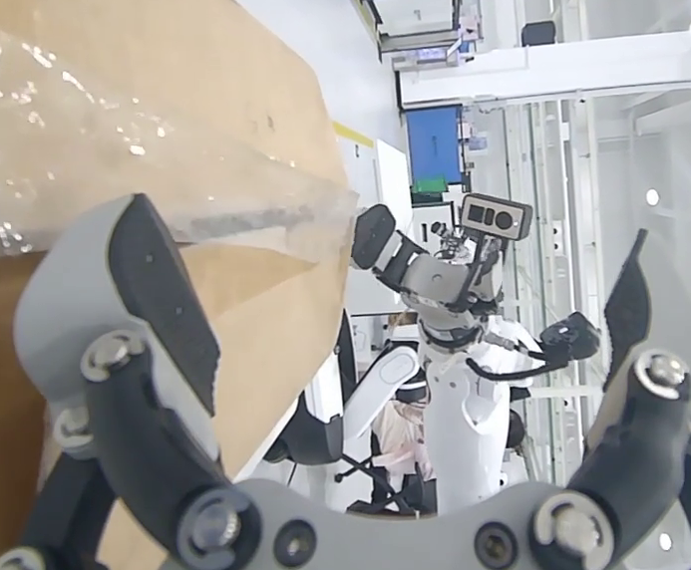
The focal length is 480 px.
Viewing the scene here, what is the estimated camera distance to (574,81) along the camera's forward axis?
190.46 inches

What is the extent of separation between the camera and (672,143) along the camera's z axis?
195.87 inches

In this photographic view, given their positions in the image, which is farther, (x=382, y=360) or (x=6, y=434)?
(x=382, y=360)

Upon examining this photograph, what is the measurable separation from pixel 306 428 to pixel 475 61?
194.98 inches

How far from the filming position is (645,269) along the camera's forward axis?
0.100m

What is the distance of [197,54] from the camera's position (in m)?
0.198

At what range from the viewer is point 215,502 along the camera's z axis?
0.225ft

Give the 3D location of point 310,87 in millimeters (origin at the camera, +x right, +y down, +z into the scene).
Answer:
(-28, -153, 355)

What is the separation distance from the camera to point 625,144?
5510 millimetres

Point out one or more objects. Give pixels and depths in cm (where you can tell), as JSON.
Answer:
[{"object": "loose tape", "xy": [144, 131]}, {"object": "box", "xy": [92, 13], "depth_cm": 13.7}]

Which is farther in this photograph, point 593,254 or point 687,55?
point 593,254

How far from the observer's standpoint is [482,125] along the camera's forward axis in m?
6.166

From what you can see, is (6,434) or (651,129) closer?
(6,434)

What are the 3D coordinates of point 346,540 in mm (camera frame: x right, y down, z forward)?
(0, 33, 66)

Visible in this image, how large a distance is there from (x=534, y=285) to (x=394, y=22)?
3829 millimetres

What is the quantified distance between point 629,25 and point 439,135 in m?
2.585

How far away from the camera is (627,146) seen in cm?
550.8

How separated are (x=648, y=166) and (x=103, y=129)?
669.3cm
